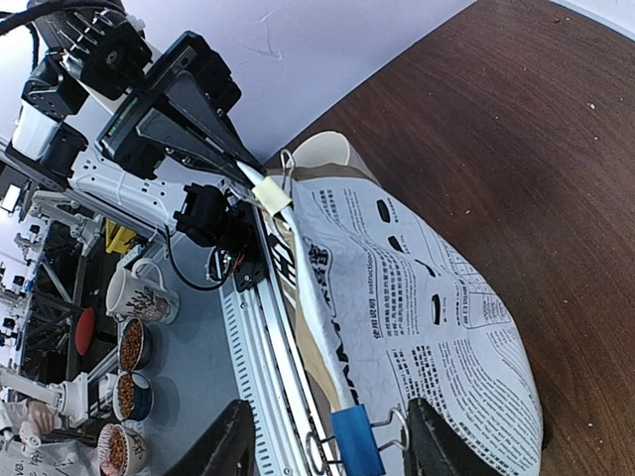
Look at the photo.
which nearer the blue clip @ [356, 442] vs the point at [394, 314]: the blue clip @ [356, 442]
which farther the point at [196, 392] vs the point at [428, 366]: the point at [196, 392]
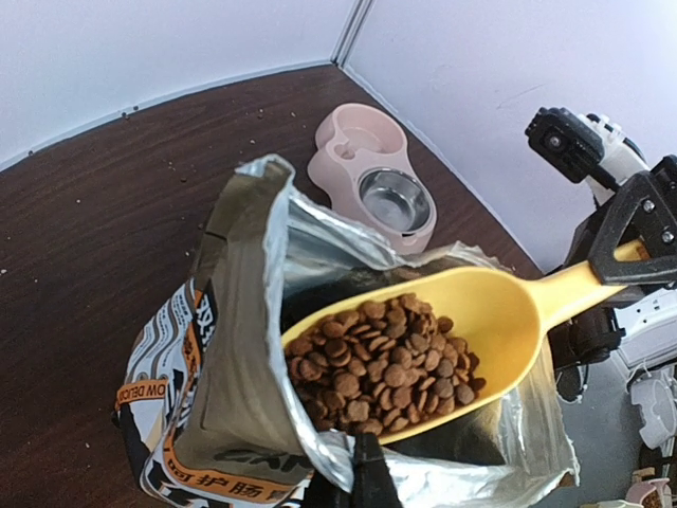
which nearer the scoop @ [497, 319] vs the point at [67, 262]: the scoop @ [497, 319]
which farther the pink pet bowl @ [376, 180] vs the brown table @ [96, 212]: the pink pet bowl
